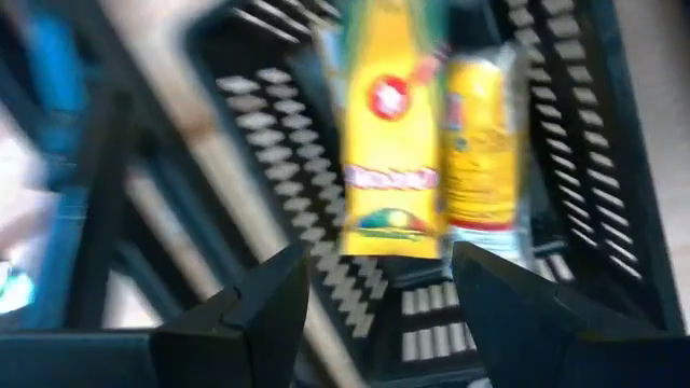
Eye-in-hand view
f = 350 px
pixel (372, 321) or pixel (219, 163) farther away ... pixel (219, 163)
depth of pixel (355, 257) (centimetres) ... 16.8
pixel (557, 265) z distance from camera (centimetres) ... 14.2
far object pixel (659, 172) vs pixel (523, 358) ... pixel (659, 172)
